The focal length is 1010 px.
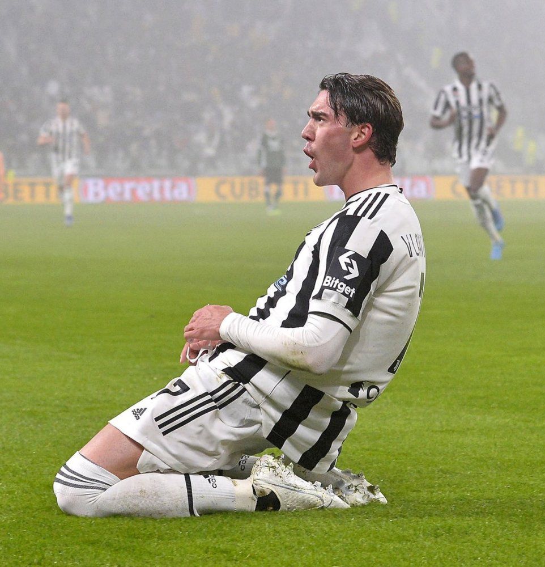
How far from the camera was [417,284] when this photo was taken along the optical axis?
8.96 feet

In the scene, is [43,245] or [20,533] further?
[43,245]

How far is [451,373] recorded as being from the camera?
5.32 metres

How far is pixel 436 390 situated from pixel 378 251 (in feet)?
7.95

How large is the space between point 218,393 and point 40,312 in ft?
16.5

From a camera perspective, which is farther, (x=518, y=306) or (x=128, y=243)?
(x=128, y=243)

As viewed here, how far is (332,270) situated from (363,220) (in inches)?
6.3

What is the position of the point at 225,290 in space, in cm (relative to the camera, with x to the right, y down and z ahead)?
(-42, 6, 896)

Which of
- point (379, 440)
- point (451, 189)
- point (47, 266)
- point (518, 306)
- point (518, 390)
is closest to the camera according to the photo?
point (379, 440)

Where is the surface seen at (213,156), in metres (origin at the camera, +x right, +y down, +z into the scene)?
(-2.31, -5.02, 39.81)

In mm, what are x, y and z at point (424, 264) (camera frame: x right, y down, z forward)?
(415, -52, 2764)

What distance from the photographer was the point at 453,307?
8.09 meters

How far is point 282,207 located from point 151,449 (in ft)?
84.7

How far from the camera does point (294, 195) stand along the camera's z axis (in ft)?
112

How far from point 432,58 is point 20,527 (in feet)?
151

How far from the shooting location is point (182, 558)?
97.7 inches

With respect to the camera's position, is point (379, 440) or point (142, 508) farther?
point (379, 440)

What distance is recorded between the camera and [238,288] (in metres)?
9.06

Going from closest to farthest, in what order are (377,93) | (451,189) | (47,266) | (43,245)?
1. (377,93)
2. (47,266)
3. (43,245)
4. (451,189)

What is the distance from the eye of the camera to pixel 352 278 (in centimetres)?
254

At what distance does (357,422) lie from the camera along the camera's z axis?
4234 mm

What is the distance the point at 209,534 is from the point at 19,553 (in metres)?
0.49

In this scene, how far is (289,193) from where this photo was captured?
3431cm
